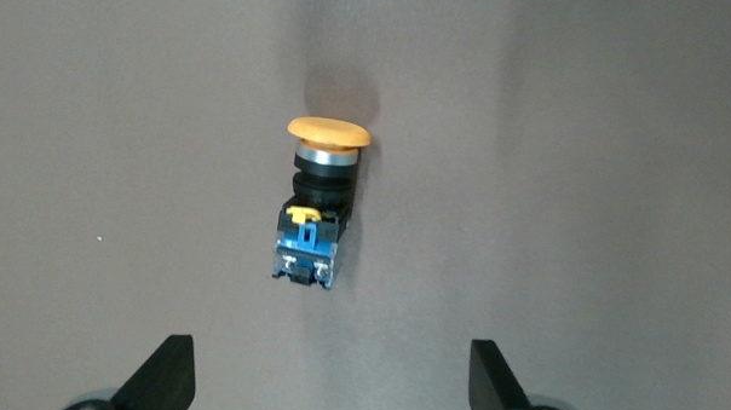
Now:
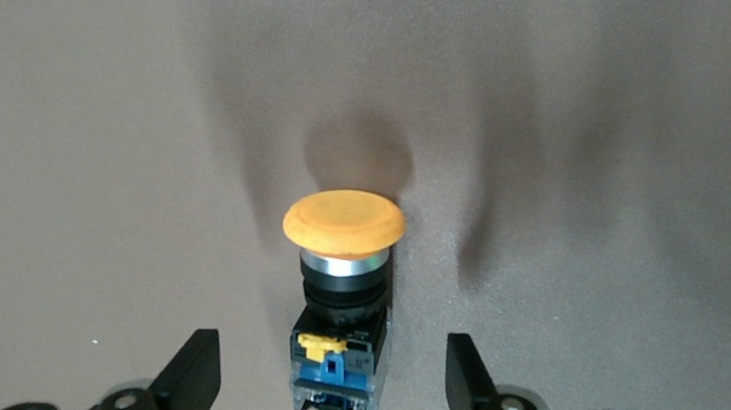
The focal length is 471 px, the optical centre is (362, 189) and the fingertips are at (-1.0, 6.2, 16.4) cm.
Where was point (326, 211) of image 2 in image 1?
[318, 122]
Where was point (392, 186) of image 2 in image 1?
[363, 120]
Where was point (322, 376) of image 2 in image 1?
[298, 244]
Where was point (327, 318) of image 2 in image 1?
[309, 198]
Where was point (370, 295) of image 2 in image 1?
[342, 185]
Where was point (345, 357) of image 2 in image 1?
[318, 227]
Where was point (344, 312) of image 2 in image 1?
[322, 194]
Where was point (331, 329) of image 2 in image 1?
[310, 206]
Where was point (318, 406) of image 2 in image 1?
[291, 274]
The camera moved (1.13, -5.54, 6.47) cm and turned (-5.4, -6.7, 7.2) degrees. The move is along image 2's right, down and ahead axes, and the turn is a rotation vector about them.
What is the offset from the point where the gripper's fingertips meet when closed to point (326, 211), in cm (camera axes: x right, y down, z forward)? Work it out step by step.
Same point in image 1: (318, 122)
Lens distortion: small
With the camera's turn undone = (318, 122) rotated by (5.4, 6.7, -7.2) degrees = (362, 79)
Shift in y = 79 - 211 = -132 px
Pixels from centre = 79 - 189 = -110 px
Depth = (focal length · move down - pixels from centre · move ahead) / shift = (471 · (-5.54) - (-110) · 6.47) / (-132) = (-2609.34 - (-711.7)) / (-132) = -1897.64 / (-132) = 14.4 cm
Right of the camera = (x - centre x) · depth / focal length = (326 - 362) · 14.4 / 471 = -1.1 cm
Down from the camera = (y - centre y) · depth / focal length = (211 - 189) · 14.4 / 471 = 0.7 cm
Offset = (right, down, depth) - fingertips = (-1.1, 0.7, 14.4) - (-1.0, 6.2, 16.4) = (-0.1, -5.5, -2.0) cm
Between the fingers? no
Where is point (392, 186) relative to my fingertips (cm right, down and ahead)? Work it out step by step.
Same point in image 1: (363, 120)
Lens distortion: small
With the camera's turn undone = (363, 120) rotated by (5.4, 6.7, -7.2) degrees = (407, 70)
Shift in y = 70 - 186 = -116 px
Pixels from centre = 70 - 189 = -119 px
Depth = (focal length · move down - pixels from centre · move ahead) / shift = (471 · (-5.54) - (-119) · 6.47) / (-116) = (-2609.34 - (-769.93)) / (-116) = -1839.41 / (-116) = 15.9 cm
Right of the camera = (x - centre x) · depth / focal length = (392 - 362) · 15.9 / 471 = 1.0 cm
Down from the camera = (y - centre y) · depth / focal length = (186 - 189) · 15.9 / 471 = -0.1 cm
Offset = (right, down, depth) - fingertips = (1.0, -0.1, 15.9) - (-1.0, 6.2, 16.4) = (2.0, -6.3, -0.5) cm
Between the fingers? no
